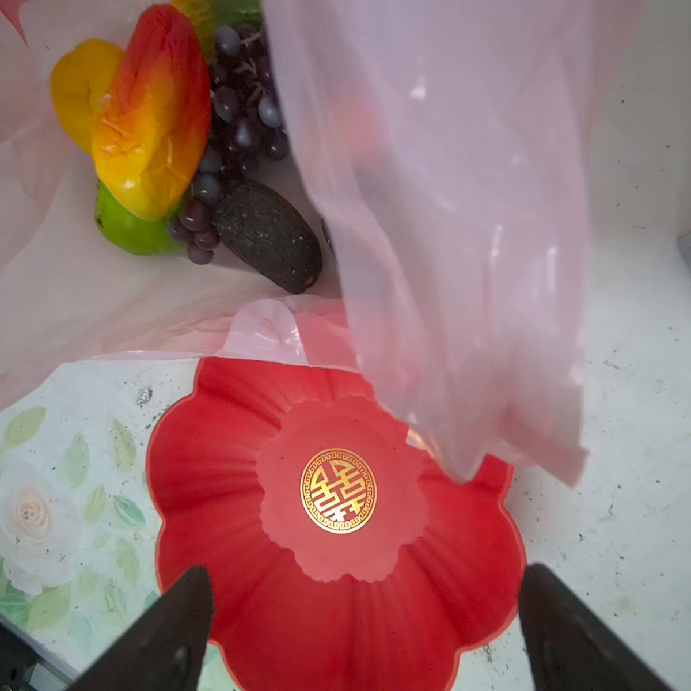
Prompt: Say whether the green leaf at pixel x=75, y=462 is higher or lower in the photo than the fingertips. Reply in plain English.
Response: In the photo, the green leaf at pixel x=75, y=462 appears higher than the fingertips.

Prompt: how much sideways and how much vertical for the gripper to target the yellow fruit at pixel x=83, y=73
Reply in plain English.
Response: Move the gripper 192 mm left and 136 mm up.

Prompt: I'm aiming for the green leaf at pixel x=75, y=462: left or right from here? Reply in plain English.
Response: Left, as far as I can tell.

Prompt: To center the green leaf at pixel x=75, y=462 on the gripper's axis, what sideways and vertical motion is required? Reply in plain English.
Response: The alignment correction needed for the green leaf at pixel x=75, y=462 in the tool frame is 257 mm left and 141 mm down.

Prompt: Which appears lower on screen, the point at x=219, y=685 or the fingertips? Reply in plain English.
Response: The point at x=219, y=685 is lower in the photo.

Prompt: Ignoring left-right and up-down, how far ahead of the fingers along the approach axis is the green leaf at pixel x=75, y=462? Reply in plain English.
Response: 214 mm ahead.

